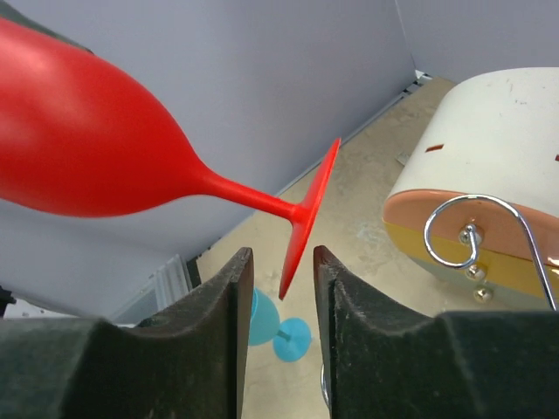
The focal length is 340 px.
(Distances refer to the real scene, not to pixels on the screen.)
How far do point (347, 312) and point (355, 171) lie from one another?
676 millimetres

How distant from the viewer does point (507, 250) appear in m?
0.32

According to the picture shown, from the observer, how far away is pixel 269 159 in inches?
31.49

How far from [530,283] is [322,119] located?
1.837 feet

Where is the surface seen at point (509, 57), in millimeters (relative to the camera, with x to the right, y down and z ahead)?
(365, -255, 550)

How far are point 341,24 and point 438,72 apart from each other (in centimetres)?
24.3

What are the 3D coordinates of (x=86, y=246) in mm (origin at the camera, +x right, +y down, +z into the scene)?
(-436, 71, 747)

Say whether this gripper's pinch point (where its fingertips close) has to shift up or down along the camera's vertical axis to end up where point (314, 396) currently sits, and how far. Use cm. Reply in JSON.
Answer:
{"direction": "down", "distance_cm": 26.7}

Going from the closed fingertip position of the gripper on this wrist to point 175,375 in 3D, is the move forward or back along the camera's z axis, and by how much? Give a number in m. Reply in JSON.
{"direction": "back", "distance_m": 0.099}

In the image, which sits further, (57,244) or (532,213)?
(57,244)

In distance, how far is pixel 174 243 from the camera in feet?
2.75

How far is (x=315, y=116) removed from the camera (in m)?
0.78

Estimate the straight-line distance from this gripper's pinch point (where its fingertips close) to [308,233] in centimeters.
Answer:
3.2

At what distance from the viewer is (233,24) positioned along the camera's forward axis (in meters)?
0.60

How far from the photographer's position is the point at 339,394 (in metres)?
0.07

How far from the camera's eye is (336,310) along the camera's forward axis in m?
0.08

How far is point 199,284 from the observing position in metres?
0.80

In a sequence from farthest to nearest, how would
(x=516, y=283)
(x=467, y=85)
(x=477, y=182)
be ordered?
(x=467, y=85)
(x=516, y=283)
(x=477, y=182)

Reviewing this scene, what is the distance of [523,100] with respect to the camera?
325 mm

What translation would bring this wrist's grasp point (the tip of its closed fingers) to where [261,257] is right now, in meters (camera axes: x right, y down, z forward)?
(-0.050, 0.078, 0.586)

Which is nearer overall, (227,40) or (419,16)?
(227,40)

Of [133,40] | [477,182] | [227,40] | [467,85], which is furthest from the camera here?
[227,40]

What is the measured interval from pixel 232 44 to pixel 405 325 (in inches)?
25.89

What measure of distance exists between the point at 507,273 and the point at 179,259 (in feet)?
2.35

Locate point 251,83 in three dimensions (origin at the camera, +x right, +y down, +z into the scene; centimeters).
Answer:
(-6.8, -25.9, 67.8)

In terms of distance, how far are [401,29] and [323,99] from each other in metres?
0.22

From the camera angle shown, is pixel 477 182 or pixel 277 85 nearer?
pixel 477 182
